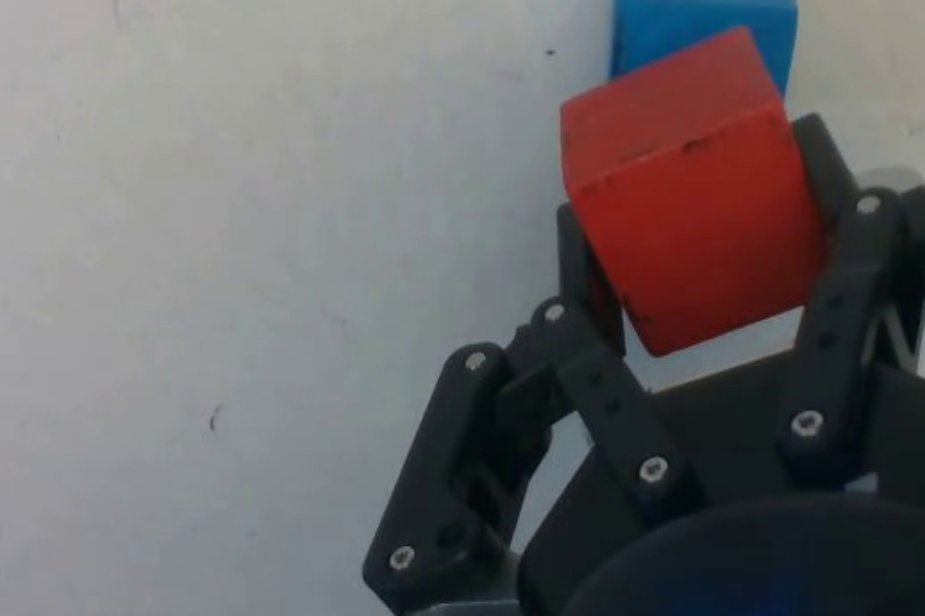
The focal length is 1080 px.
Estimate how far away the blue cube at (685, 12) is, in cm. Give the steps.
True size ≈ 4.9 cm
Opposite edges: (612, 6), (797, 22)
Apparent size = √((797 - 612)² + (22 - 6)²) = 186 px
Depth = focal length · true size / apparent size = 1080 · 4.9 / 186 = 28.5 cm
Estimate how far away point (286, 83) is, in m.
0.359
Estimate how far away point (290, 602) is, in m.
0.523
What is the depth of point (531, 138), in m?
0.366
